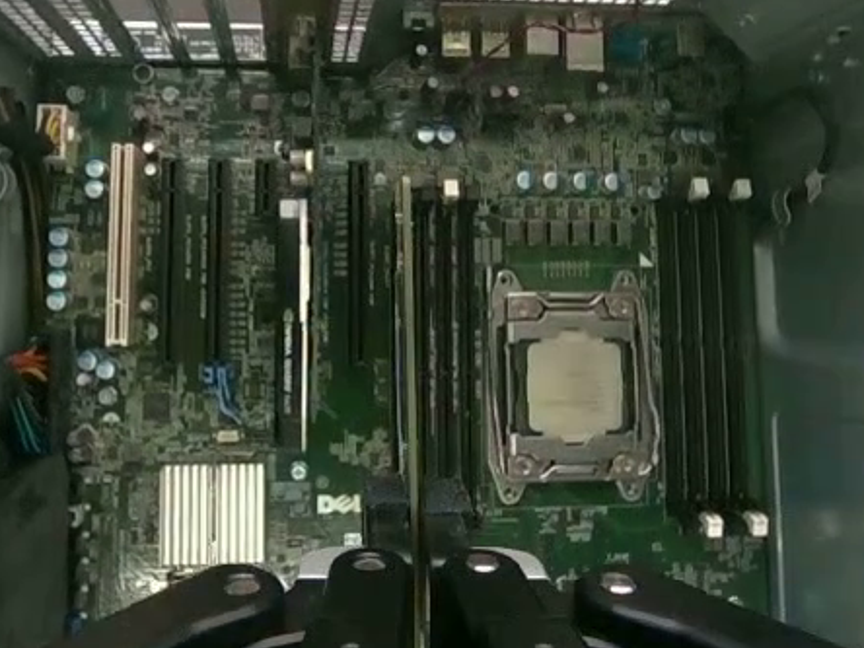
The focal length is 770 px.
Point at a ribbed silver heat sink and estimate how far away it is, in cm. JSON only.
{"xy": [215, 510], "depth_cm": 32.0}
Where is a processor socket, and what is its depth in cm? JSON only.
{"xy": [573, 386], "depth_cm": 34.0}
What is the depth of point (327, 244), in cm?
34.6
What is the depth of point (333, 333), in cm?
34.2
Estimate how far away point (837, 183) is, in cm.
30.9
